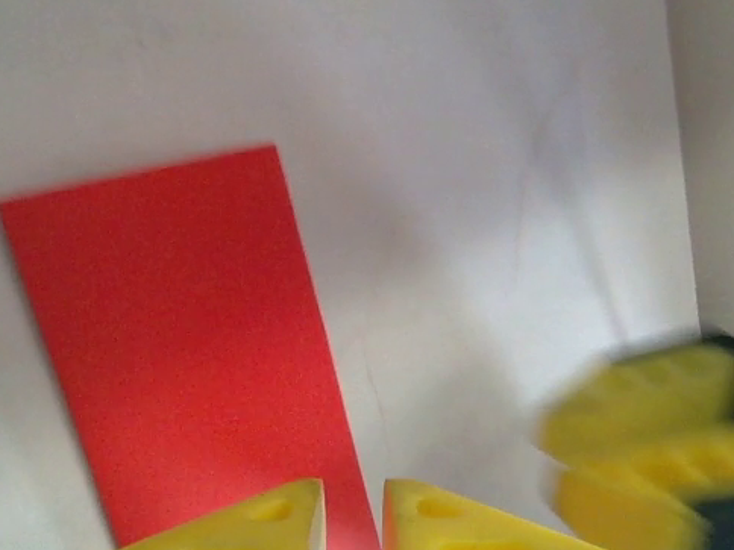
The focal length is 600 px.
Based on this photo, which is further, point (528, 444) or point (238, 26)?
point (528, 444)

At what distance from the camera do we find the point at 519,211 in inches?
13.40

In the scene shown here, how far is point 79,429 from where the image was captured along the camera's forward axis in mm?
163

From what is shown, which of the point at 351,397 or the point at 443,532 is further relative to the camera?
the point at 351,397

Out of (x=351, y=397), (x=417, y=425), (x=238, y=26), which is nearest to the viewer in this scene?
(x=238, y=26)

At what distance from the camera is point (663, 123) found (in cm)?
51.9

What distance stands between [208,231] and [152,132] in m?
0.035

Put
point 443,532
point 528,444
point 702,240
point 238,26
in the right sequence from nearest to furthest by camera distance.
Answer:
point 443,532 < point 238,26 < point 528,444 < point 702,240

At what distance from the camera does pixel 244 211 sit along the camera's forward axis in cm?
20.6

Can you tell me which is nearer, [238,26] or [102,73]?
[102,73]

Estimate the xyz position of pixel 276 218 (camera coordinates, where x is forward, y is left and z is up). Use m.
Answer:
(0.216, 0.033, 0.020)

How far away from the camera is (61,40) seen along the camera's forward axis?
16.3cm

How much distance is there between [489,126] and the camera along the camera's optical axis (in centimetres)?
31.9

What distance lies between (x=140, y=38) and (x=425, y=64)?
0.142m

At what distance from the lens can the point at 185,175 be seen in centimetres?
18.9

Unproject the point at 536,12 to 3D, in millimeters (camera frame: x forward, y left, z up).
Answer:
(359, -100, 156)

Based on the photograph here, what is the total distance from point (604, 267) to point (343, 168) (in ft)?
0.847

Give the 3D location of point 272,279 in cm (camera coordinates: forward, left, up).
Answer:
(21.4, 3.4, -0.2)

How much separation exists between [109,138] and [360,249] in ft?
0.354

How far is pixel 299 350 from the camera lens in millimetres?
222

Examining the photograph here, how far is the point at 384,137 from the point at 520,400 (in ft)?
0.566

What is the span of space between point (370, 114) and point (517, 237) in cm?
12.8

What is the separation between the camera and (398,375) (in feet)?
0.862
